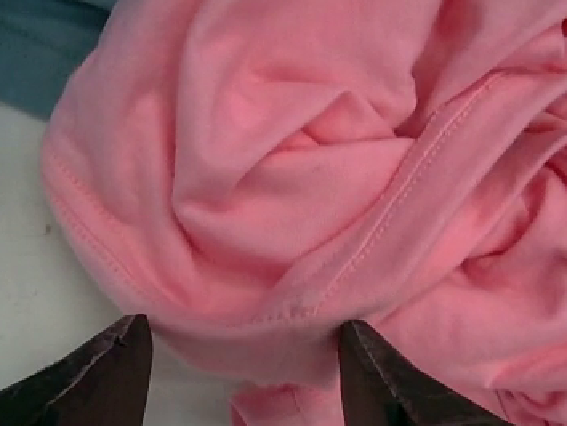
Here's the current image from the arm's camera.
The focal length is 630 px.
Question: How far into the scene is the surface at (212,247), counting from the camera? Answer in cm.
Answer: approx. 15.4 centimeters

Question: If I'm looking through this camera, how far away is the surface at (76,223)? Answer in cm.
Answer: approx. 16.0 centimeters

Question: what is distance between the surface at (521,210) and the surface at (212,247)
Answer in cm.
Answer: approx. 8.5 centimeters

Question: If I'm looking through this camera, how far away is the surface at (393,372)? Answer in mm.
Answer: approx. 105 millimeters

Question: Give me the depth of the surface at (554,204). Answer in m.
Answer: approx. 0.170 meters

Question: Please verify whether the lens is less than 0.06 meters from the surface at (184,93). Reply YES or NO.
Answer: NO

